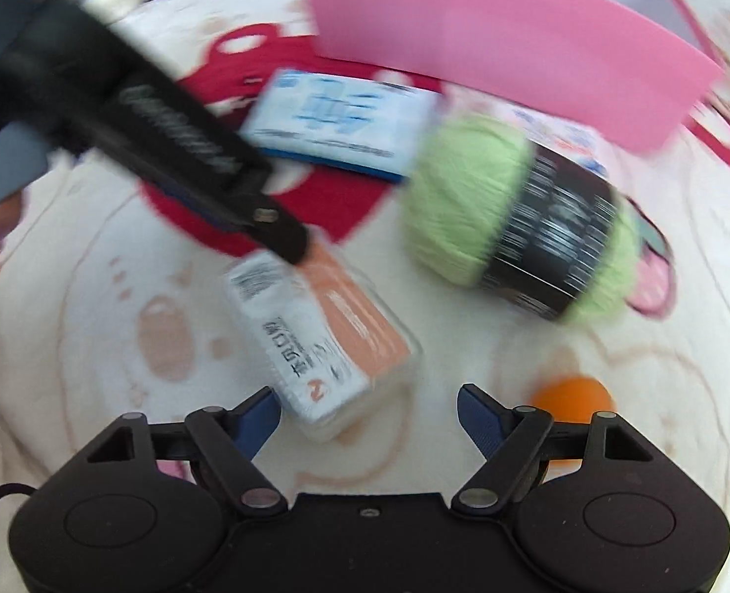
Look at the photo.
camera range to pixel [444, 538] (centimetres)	4.7
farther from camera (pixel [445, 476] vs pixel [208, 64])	pixel [208, 64]
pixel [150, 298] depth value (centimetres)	18.3
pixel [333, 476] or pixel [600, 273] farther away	pixel [333, 476]
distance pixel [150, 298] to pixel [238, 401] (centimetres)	8.1
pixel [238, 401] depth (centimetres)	16.2
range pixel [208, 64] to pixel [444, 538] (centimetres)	36.6
